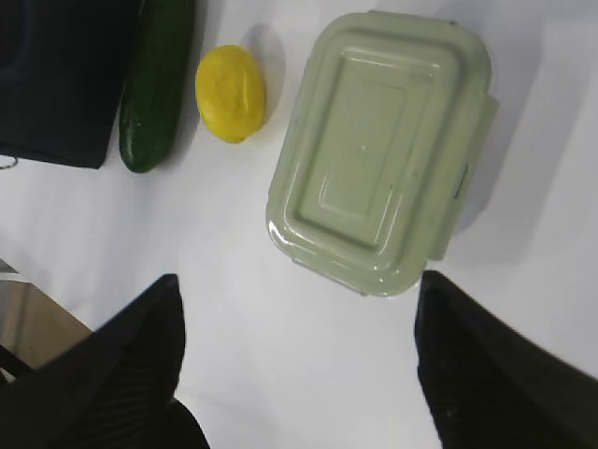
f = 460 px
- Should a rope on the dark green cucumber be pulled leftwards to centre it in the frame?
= no
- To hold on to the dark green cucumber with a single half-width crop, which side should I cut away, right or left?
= right
